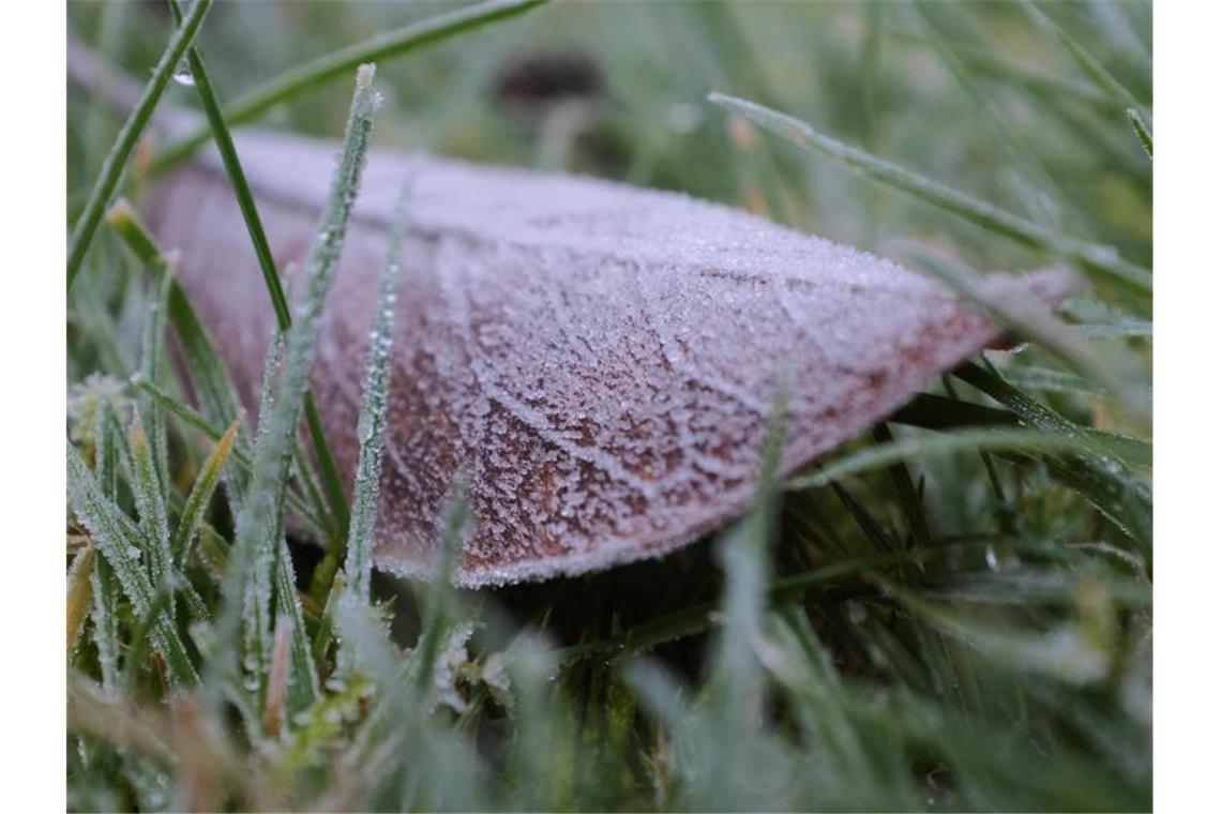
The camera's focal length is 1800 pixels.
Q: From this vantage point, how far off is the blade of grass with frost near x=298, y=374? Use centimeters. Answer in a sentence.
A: Seen from the camera, the blade of grass with frost near x=298, y=374 lies at a depth of 12.3 cm.
